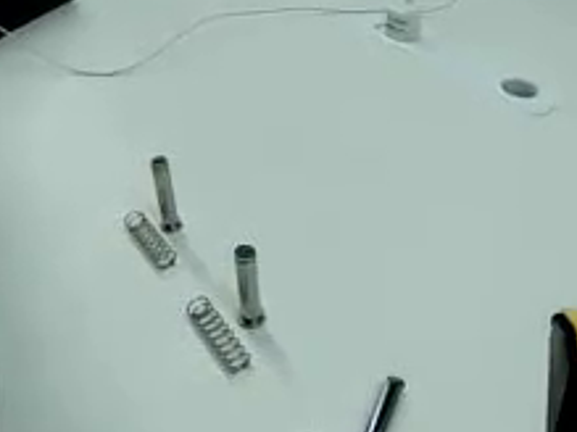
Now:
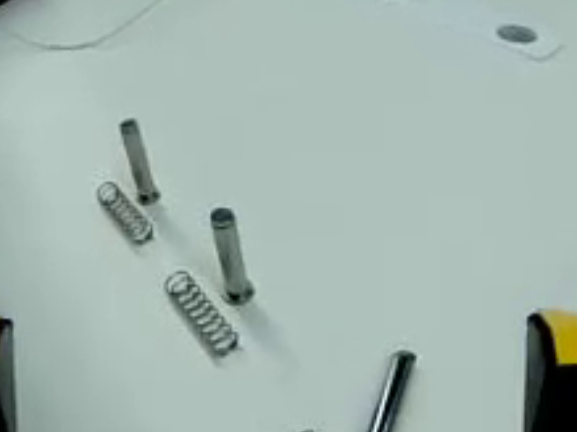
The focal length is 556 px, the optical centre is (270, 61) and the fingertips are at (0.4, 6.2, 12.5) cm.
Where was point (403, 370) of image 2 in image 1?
[393, 393]
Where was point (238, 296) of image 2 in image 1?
[251, 321]
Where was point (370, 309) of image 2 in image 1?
[369, 337]
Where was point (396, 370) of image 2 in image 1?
[387, 393]
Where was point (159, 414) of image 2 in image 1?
[176, 422]
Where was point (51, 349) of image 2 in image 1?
[74, 361]
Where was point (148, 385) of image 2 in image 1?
[167, 396]
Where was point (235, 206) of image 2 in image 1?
[255, 243]
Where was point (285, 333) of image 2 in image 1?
[291, 356]
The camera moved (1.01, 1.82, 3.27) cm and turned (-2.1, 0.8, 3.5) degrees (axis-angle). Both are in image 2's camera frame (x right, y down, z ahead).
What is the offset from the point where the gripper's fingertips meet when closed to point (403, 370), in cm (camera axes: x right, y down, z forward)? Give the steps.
In image 1: (393, 393)
Lens distortion: too large to triangulate
Depth ≈ 21.4 cm
Right of the camera ≈ 5.9 cm
Down from the camera ≈ 13.7 cm
From the fingertips = (right, down, depth) - fingertips = (5.9, 13.7, 21.4) - (0.4, 6.2, 12.5) = (5.5, 7.5, 8.9) cm
Between the fingers? no
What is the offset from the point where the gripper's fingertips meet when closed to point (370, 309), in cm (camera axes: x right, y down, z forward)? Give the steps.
In image 1: (369, 337)
Lens distortion: too large to triangulate
Depth ≈ 25.6 cm
Right of the camera ≈ 5.0 cm
Down from the camera ≈ 12.5 cm
From the fingertips = (right, down, depth) - fingertips = (5.0, 12.5, 25.6) - (0.4, 6.2, 12.5) = (4.6, 6.3, 13.1) cm
Between the fingers? no
